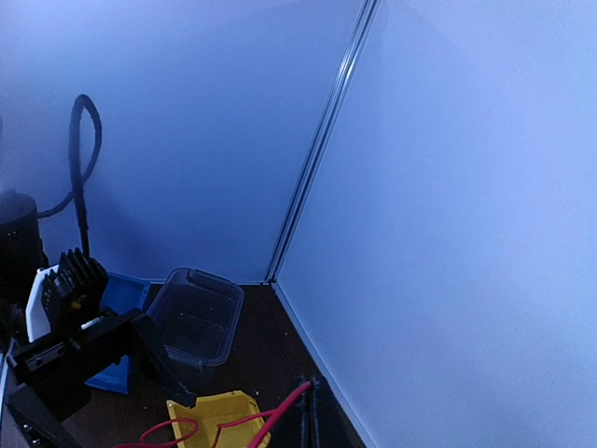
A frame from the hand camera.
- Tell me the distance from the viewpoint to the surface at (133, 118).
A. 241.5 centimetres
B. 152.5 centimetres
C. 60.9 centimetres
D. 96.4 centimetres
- C
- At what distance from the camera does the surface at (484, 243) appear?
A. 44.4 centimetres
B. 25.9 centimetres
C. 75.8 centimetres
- A
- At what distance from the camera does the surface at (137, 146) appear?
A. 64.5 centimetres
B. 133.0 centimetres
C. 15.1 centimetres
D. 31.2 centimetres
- A
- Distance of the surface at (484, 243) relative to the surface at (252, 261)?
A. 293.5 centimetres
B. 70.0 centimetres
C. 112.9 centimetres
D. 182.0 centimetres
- B
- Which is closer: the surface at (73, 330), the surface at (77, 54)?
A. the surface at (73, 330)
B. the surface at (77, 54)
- A
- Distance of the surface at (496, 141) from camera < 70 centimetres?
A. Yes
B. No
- A
